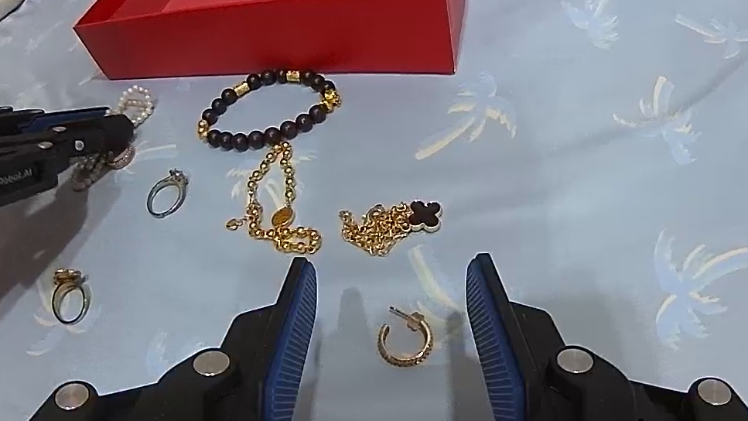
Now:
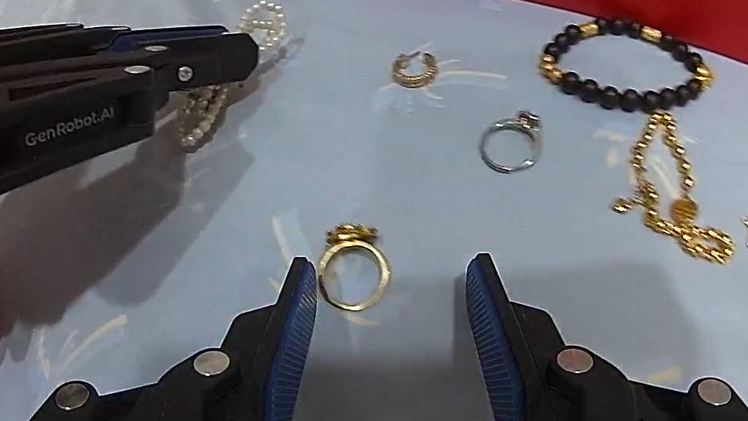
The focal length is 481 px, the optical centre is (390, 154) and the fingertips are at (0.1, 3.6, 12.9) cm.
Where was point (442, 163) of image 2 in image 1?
[126, 219]
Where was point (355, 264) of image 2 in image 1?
[72, 295]
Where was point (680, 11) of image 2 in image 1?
[328, 47]
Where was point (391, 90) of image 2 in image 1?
[105, 173]
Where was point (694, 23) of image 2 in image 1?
[341, 54]
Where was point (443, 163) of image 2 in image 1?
[125, 219]
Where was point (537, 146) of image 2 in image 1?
[182, 193]
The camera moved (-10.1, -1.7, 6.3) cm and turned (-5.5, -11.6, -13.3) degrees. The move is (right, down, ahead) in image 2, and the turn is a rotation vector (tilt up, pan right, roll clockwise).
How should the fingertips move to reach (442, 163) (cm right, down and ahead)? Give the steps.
In image 1: (126, 219)
Lens distortion: too large to triangulate
Estimated depth ≈ 15.9 cm
Right of the camera = (x - centre x) * depth / focal length = (442 - 390) * 15.9 / 481 = 1.7 cm
Down from the camera = (y - centre y) * depth / focal length = (163 - 154) * 15.9 / 481 = 0.3 cm
From the fingertips = (right, down, depth) - fingertips = (1.7, 0.3, 15.9) - (0.1, 3.6, 12.9) = (1.6, -3.3, 3.0) cm
Between the fingers? no
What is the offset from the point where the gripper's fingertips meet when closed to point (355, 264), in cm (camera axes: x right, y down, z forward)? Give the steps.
In image 1: (72, 295)
Lens distortion: too large to triangulate
Estimated depth ≈ 13.9 cm
Right of the camera = (x - centre x) * depth / focal length = (355 - 390) * 13.9 / 481 = -1.0 cm
Down from the camera = (y - centre y) * depth / focal length = (264 - 154) * 13.9 / 481 = 3.2 cm
From the fingertips = (right, down, depth) - fingertips = (-1.0, 3.2, 13.9) - (0.1, 3.6, 12.9) = (-1.1, -0.4, 1.0) cm
Between the fingers? maybe
